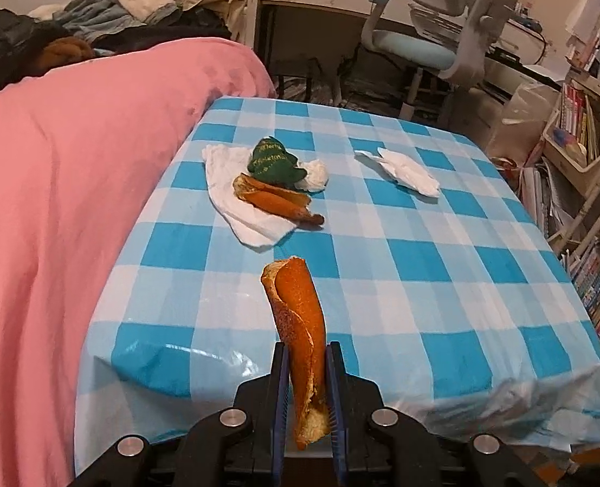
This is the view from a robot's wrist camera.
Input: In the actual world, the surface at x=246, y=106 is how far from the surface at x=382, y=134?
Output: Straight line: 22.6 centimeters.
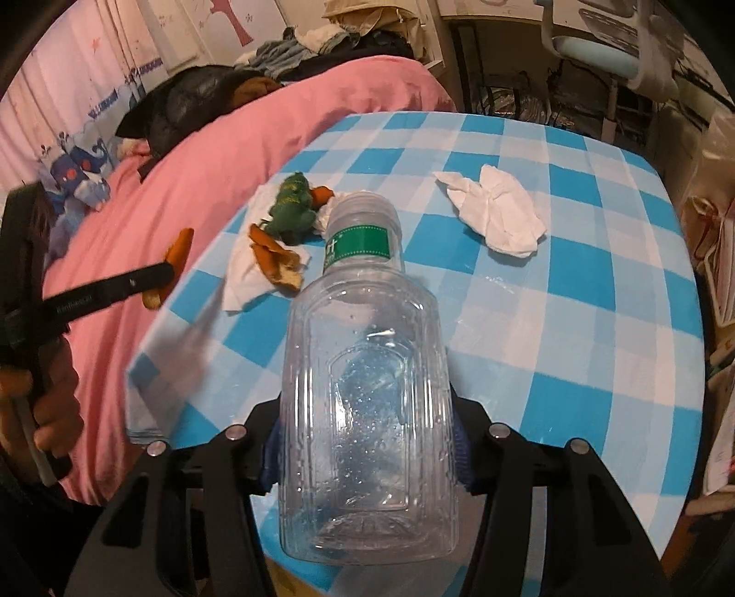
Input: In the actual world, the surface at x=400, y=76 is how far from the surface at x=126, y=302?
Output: Straight line: 68.6 centimeters.
